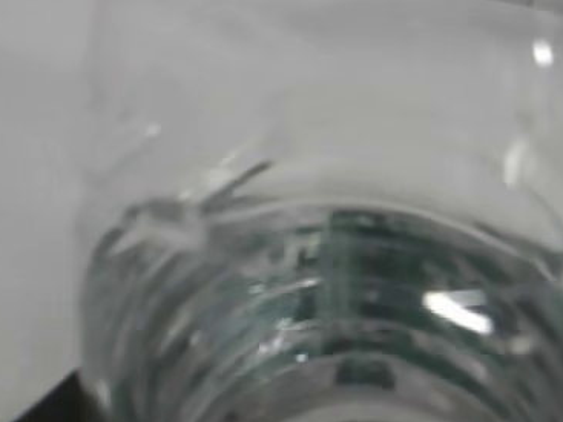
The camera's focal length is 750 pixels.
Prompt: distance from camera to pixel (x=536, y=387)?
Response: It's about 10.7 centimetres away.

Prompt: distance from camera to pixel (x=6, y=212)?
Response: It's about 26.4 centimetres away.

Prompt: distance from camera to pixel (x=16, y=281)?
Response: It's about 23.4 centimetres away.

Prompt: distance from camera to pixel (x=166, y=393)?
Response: It's about 11.1 centimetres away.

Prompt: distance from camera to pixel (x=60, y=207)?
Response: It's about 27.2 centimetres away.

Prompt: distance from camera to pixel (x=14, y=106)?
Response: It's about 33.7 centimetres away.

